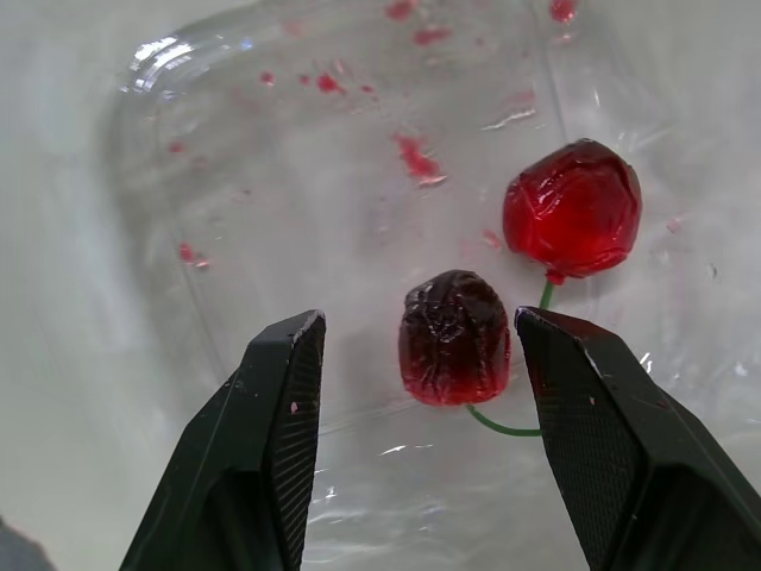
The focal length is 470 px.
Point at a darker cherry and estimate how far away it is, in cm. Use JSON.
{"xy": [458, 339], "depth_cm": 9.8}
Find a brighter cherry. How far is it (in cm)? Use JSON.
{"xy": [571, 211], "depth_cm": 10.0}
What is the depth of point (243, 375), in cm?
7.2
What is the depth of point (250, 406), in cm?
6.7
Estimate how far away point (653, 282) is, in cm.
11.8
